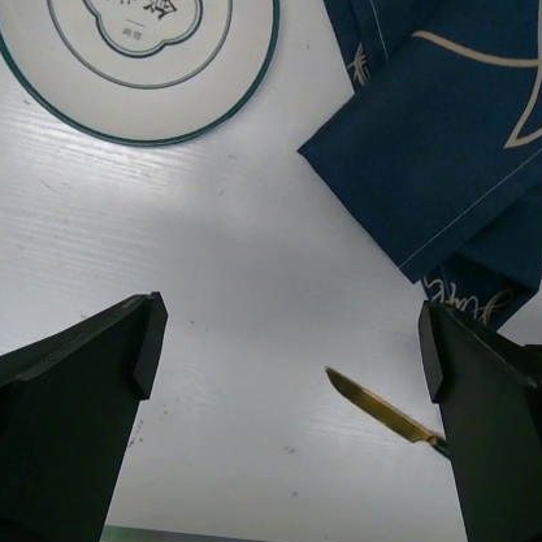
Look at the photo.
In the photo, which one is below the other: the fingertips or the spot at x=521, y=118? the fingertips
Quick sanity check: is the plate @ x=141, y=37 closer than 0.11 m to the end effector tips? no
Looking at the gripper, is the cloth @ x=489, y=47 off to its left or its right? right
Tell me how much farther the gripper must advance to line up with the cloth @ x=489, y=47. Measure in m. 0.253
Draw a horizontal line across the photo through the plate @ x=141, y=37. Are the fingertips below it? yes
